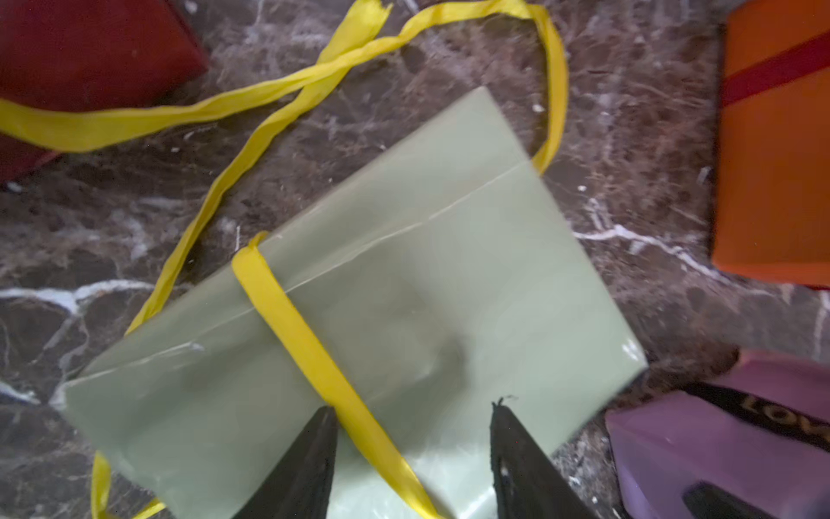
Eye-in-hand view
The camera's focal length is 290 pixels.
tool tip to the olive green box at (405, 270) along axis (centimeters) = 3.0
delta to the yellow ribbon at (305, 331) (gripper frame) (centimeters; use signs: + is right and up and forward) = [-3.4, 2.6, 1.2]
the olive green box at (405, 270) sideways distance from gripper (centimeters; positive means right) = -0.2
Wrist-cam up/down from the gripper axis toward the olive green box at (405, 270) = up
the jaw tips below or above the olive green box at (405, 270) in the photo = below
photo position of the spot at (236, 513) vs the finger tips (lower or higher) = lower
